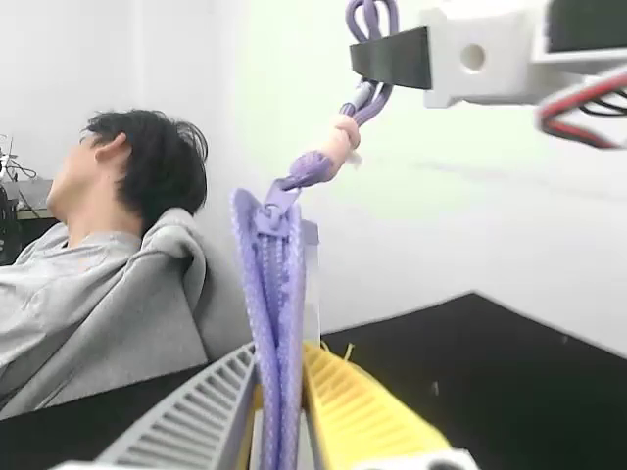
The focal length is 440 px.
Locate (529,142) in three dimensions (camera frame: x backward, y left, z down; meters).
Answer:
(-0.702, -0.356, -0.137)

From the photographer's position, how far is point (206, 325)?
600 mm

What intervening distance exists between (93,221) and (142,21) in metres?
1.567

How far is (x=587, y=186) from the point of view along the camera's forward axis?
641 millimetres

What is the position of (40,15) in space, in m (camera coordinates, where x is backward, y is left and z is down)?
(-1.683, 0.989, -0.813)

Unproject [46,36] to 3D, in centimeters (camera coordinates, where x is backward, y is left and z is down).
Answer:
(-171.0, 98.0, -74.2)

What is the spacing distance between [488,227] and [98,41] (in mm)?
1697

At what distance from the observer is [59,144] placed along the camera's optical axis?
5.988 feet

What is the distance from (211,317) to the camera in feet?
1.980

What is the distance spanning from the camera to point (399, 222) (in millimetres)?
953

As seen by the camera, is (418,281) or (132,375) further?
(418,281)

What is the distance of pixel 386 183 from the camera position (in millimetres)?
965

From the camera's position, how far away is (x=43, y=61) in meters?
1.728

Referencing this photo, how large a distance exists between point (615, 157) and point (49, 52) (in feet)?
6.211

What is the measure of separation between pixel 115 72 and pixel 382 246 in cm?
144.4

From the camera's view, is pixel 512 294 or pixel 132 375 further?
pixel 512 294

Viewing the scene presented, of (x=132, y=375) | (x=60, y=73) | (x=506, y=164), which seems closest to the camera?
(x=132, y=375)

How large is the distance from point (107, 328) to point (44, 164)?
159.6 cm

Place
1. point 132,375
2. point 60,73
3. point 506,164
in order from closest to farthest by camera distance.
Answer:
point 132,375 < point 506,164 < point 60,73

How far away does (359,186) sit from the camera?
1.038 meters

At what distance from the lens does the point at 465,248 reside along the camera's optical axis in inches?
32.61

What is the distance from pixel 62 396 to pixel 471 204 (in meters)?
0.689
